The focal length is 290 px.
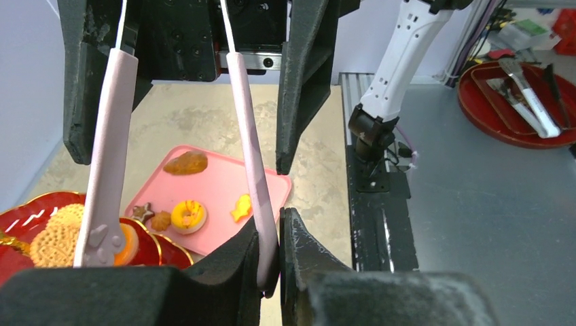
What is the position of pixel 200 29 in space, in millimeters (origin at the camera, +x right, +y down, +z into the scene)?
(-49, -73, 155)

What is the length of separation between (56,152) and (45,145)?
31 mm

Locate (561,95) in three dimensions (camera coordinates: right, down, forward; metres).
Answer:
(0.674, -0.176, 0.723)

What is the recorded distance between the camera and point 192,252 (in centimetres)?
55.5

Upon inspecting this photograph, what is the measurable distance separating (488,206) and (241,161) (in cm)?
53.0

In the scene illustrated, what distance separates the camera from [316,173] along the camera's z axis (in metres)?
0.65

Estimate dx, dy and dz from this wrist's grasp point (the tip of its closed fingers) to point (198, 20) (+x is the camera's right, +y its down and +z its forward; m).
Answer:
(-0.042, -0.101, 0.004)

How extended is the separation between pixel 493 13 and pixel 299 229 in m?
0.83

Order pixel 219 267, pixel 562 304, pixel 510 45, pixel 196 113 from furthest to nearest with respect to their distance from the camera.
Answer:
pixel 510 45
pixel 196 113
pixel 562 304
pixel 219 267

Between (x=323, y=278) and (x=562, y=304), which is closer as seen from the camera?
(x=323, y=278)

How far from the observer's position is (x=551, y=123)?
64.4cm

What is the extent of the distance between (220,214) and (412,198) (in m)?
0.40

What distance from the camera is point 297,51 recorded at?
114mm

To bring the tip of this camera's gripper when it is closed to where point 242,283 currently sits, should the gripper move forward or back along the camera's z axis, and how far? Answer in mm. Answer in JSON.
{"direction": "back", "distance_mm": 72}

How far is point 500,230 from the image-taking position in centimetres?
55.9

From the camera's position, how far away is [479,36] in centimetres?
70.6

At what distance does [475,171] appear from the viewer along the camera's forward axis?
639mm

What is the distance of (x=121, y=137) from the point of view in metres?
0.12

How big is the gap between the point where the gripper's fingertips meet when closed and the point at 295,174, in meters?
0.51

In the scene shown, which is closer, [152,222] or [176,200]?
[152,222]

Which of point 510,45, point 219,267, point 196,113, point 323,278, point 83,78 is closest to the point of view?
point 323,278

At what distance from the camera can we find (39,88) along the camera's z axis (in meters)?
0.69

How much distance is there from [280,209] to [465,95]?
2.573 ft

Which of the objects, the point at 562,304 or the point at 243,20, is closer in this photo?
the point at 243,20

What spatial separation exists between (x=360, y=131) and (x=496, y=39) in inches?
27.50

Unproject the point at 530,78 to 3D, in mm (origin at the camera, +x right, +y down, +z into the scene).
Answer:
(622, -228, 752)

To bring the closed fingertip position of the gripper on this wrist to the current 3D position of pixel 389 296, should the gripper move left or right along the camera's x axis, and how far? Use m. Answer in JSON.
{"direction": "right", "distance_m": 0.018}
